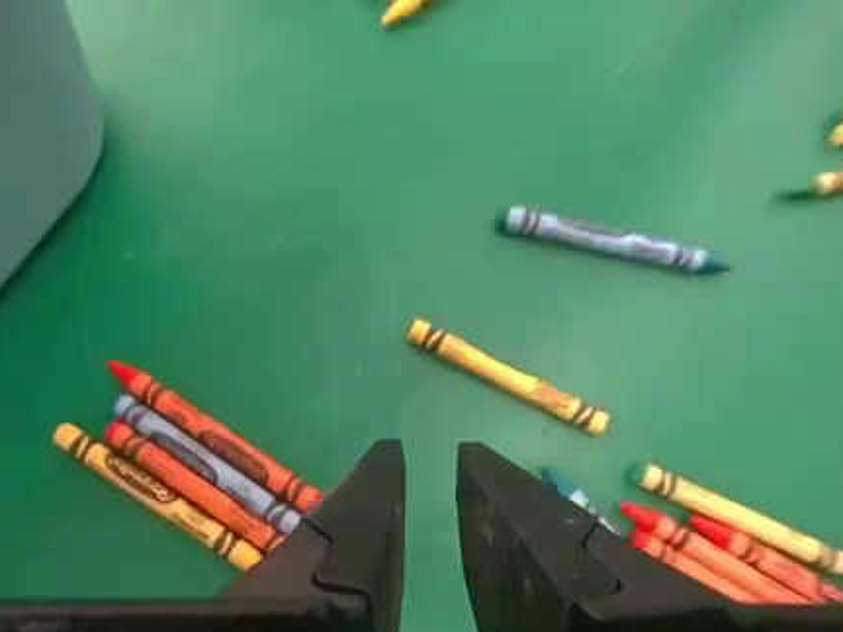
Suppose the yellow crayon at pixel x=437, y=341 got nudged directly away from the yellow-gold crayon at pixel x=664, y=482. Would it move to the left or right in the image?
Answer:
left
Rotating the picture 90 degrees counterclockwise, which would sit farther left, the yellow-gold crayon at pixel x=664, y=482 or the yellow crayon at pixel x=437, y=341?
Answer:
the yellow crayon
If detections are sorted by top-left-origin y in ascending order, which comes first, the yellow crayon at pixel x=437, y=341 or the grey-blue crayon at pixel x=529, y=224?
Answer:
the grey-blue crayon
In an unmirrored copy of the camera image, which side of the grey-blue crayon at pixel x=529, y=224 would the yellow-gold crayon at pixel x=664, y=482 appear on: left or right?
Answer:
right
